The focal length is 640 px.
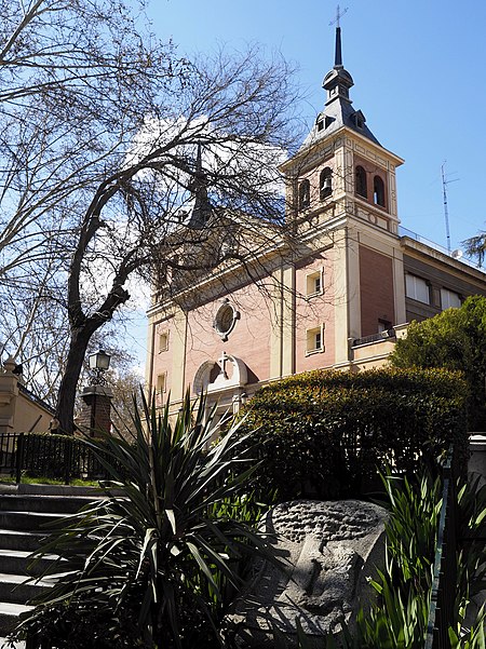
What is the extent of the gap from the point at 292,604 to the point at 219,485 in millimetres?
1394

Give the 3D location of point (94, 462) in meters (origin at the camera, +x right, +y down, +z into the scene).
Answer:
(-3.10, 2.88, 13.31)

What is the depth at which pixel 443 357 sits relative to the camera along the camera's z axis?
1952cm

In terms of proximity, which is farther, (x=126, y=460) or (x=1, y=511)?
(x=1, y=511)

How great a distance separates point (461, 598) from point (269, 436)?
284 cm

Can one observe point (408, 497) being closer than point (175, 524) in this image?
No

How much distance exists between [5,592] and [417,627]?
3879 millimetres

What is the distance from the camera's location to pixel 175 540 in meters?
4.73

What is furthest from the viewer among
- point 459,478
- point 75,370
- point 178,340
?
point 178,340

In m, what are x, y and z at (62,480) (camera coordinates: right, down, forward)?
(-3.51, 3.02, 12.40)

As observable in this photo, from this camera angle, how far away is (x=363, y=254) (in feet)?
98.3

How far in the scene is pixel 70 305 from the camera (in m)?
13.3

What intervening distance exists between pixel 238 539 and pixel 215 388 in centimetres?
2967

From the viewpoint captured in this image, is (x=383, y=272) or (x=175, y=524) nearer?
(x=175, y=524)

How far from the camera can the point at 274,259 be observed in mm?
34094

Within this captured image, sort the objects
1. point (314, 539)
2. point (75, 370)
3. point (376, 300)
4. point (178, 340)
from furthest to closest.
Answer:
1. point (178, 340)
2. point (376, 300)
3. point (75, 370)
4. point (314, 539)

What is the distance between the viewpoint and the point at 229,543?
4559mm

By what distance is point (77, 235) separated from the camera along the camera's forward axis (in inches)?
507

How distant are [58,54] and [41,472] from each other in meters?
7.54

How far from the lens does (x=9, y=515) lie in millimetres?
7641

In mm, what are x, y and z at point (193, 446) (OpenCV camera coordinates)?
(-413, 1025, 5363)

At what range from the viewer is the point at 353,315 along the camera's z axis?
93.1ft

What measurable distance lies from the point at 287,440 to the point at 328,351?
22.1m
